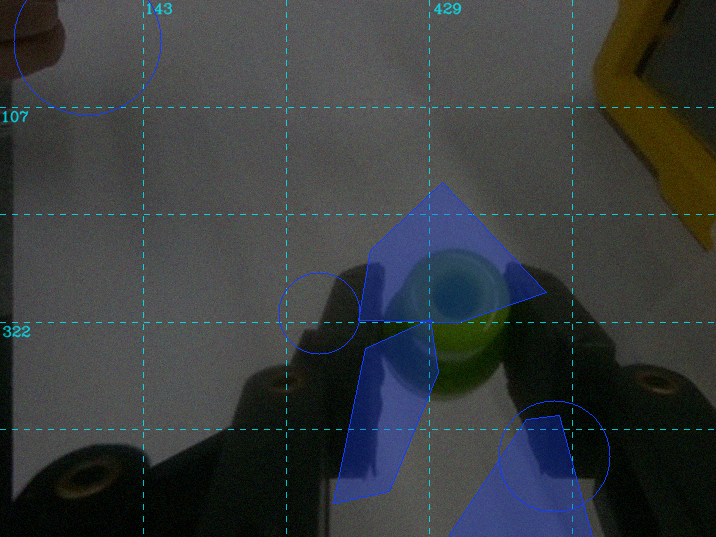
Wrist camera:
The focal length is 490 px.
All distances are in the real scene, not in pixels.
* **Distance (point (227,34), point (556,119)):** 19.5 cm
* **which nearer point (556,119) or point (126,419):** point (126,419)
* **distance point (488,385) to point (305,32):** 23.2 cm
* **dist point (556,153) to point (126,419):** 22.6 cm
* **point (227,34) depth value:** 28.9 cm
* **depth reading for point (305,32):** 29.3 cm
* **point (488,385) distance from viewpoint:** 18.0 cm
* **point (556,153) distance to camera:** 24.5 cm
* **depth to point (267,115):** 25.5 cm
